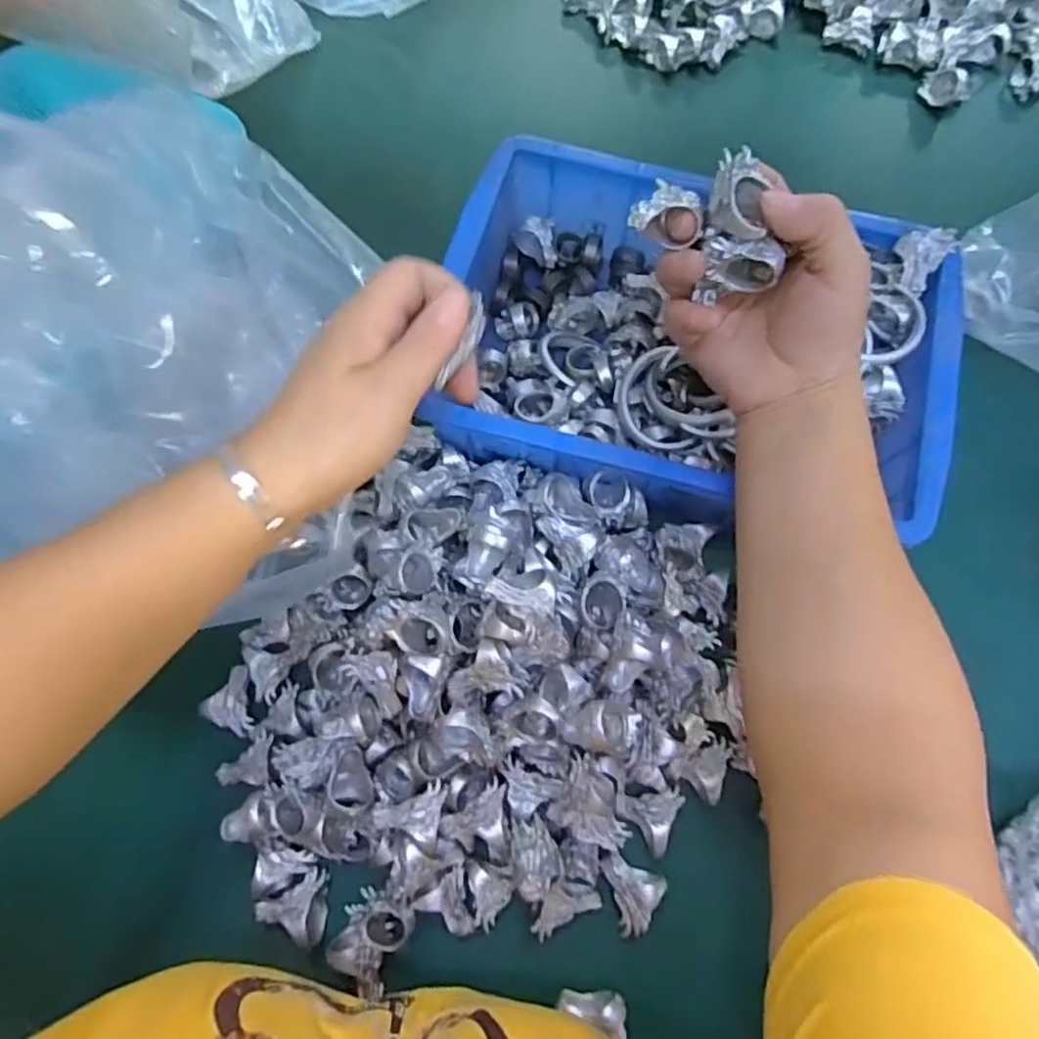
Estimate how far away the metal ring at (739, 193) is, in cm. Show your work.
Endpoints: (744, 146), (739, 240)
Physical span ≈ 4.1 cm
Apparent span = √((744 − 739)² + (240 − 146)²) = 94 px
Focal length ≈ 660 px
Depth = focal length × physical span / apparent span = 660 × 4.1 / 94 = 28.8 cm
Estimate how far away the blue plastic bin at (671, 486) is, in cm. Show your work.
Endpoints: (441, 261), (958, 377)
Physical span ≈ 34.3 cm
Apparent span = √((958 − 441)² + (377 − 261)²) = 530 px
Depth = focal length × physical span / apparent span = 660 × 34.3 / 530 = 42.7 cm
